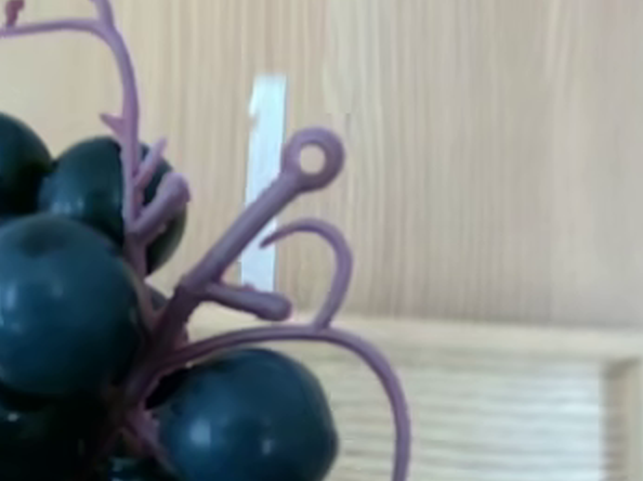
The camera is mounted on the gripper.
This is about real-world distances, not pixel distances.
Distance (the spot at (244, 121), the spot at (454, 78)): 7.9 cm
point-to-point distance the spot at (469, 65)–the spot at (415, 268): 8.0 cm
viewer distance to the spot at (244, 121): 27.3 cm
